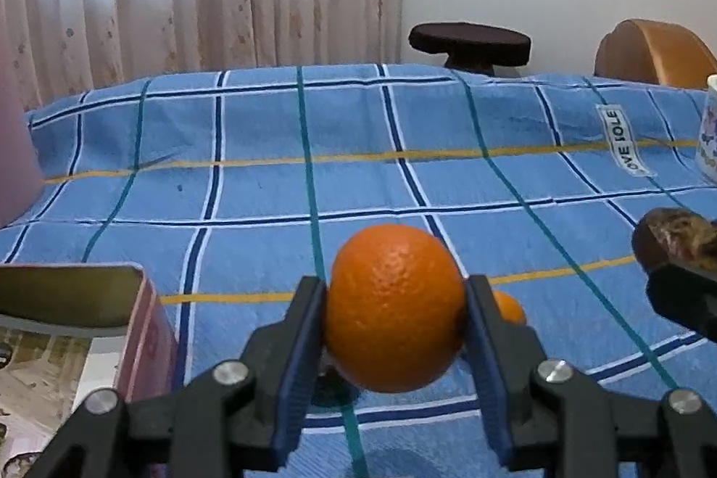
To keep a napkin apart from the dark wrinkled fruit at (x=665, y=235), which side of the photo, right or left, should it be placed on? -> left
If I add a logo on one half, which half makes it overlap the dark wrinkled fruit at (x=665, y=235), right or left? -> right
